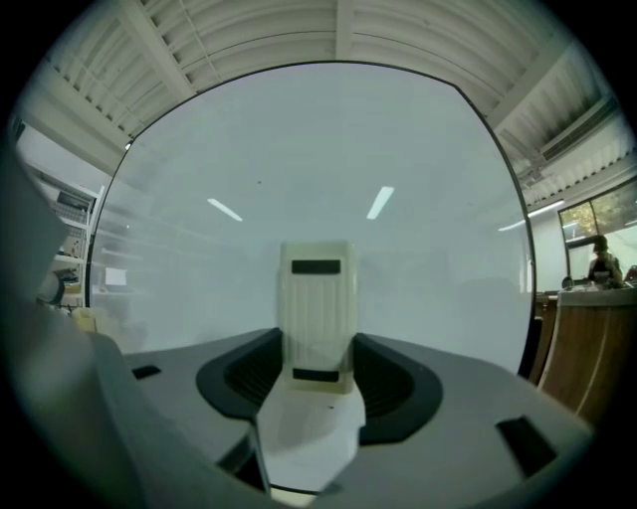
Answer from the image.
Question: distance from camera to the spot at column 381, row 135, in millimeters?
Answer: 181mm

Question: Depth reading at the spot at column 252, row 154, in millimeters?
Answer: 197mm

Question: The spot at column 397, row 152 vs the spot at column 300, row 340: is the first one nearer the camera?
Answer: no

